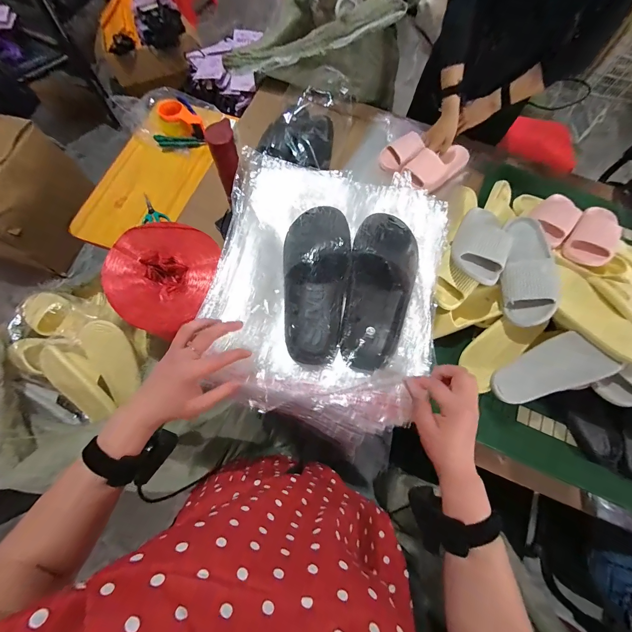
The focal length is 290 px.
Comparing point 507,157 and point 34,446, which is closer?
point 34,446

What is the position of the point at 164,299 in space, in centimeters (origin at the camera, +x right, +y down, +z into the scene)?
(-35.2, -3.8, 68.2)

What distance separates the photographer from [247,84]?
1.264m

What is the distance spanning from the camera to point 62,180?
57.71 inches

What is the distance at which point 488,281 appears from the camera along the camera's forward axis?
648mm

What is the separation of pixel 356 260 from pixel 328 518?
339 millimetres

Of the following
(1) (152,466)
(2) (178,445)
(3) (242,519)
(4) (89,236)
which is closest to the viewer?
(3) (242,519)

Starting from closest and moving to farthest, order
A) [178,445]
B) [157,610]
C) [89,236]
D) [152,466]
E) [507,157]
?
[157,610]
[152,466]
[178,445]
[89,236]
[507,157]

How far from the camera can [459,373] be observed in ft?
1.249

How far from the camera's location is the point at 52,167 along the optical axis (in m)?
1.370

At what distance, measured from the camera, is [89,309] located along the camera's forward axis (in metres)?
0.862

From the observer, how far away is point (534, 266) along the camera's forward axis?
2.196ft

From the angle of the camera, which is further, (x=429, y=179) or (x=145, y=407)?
(x=429, y=179)

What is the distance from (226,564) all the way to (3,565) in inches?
9.84

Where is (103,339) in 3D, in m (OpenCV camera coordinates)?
(-0.550, 0.060, 0.762)

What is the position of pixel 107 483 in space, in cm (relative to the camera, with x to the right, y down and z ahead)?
(-24.3, 19.6, 34.3)

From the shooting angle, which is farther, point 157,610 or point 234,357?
point 234,357

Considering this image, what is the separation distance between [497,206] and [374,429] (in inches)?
29.96

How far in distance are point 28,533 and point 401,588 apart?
0.440 meters

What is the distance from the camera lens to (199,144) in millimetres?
988

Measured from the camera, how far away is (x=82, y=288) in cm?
88.5

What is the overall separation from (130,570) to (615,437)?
3.380 ft

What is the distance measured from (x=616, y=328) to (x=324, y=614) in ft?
2.921
